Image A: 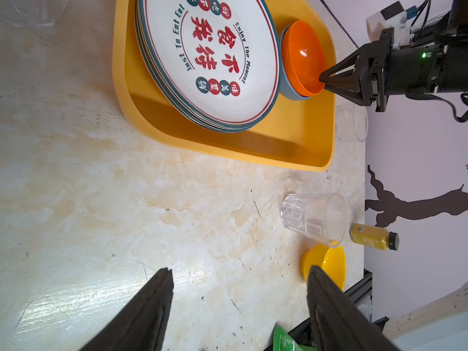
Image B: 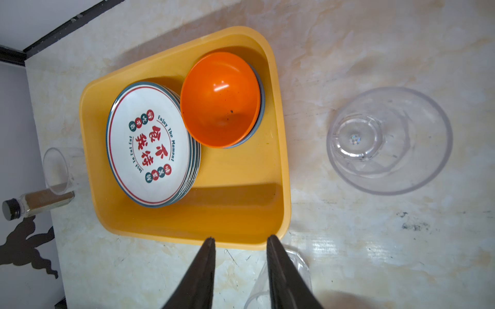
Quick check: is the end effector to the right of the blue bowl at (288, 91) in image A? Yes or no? no
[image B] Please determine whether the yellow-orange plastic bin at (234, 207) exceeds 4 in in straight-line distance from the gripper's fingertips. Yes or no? yes
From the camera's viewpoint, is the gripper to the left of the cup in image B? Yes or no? no
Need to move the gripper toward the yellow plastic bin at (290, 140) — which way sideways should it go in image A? right
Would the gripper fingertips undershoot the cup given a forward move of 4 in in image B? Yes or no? yes
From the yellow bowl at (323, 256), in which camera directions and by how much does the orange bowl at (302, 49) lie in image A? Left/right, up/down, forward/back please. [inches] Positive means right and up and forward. [-1.8, +13.7, -0.6]
